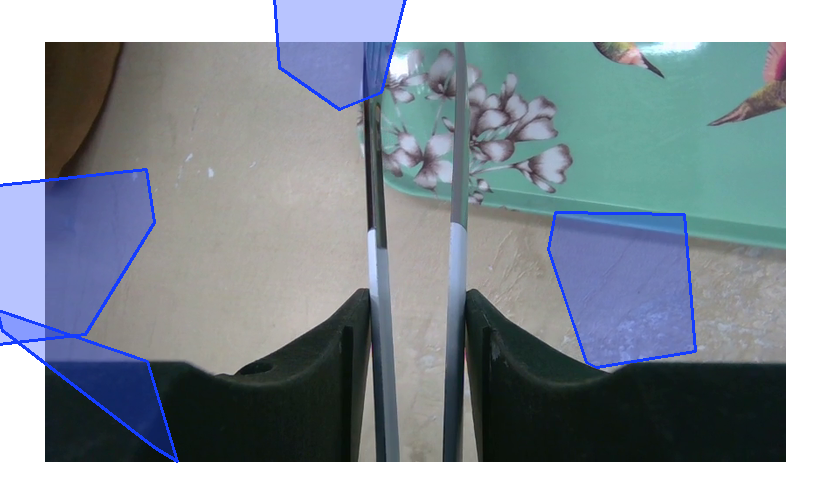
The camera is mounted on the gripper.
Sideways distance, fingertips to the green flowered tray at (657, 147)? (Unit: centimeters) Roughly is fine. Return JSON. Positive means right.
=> {"right_cm": 14}
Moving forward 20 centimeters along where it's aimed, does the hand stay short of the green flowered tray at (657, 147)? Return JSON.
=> {"estimate": false}
